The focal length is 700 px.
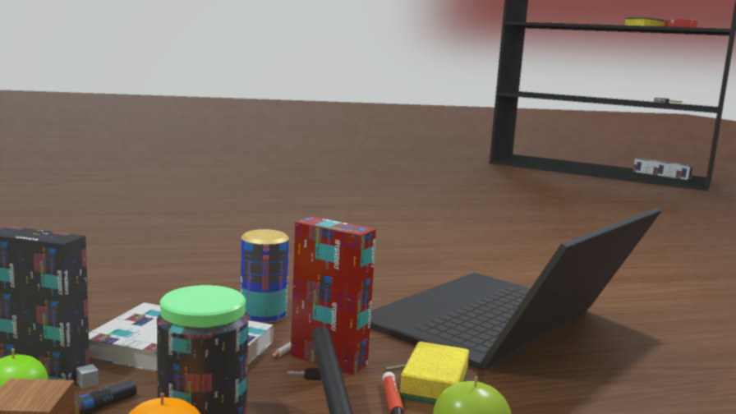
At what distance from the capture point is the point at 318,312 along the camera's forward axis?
0.856 meters

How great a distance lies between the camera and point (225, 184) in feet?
6.399

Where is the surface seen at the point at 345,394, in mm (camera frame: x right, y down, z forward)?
(-22, 184, 689)

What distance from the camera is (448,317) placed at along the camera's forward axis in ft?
3.334

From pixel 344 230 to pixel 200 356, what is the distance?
0.238 meters

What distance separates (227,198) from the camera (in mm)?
1776

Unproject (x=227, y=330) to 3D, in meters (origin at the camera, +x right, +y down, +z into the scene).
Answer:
(-0.133, 0.117, 0.664)

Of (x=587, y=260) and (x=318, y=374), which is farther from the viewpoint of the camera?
(x=587, y=260)

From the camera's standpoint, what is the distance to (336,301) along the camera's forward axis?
33.07 inches

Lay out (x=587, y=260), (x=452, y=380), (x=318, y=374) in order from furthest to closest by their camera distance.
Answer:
(x=587, y=260), (x=318, y=374), (x=452, y=380)

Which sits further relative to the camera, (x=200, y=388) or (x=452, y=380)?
(x=452, y=380)

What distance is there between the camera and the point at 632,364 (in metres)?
0.924

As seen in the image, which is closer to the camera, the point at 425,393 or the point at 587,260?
the point at 425,393

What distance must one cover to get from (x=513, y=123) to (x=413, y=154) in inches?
16.54

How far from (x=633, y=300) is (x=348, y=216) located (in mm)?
698

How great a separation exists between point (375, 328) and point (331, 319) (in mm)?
151

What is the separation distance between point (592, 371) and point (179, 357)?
0.523m

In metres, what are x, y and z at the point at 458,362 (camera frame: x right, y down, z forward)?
(0.106, 0.183, 0.826)

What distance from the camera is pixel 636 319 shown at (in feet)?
3.578

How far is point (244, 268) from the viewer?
97.6 cm

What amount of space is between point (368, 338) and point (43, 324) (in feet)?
1.214

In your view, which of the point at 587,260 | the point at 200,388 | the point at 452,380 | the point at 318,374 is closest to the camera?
the point at 200,388

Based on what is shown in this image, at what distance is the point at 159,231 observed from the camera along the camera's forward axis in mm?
1435
